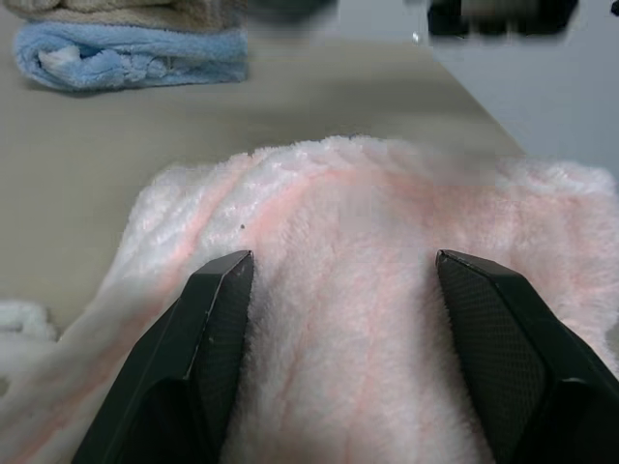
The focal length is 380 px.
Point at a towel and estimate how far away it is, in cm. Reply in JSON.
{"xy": [65, 57], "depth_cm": 25.2}
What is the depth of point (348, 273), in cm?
9.9
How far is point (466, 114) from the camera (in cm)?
27.7
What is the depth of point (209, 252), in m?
0.11
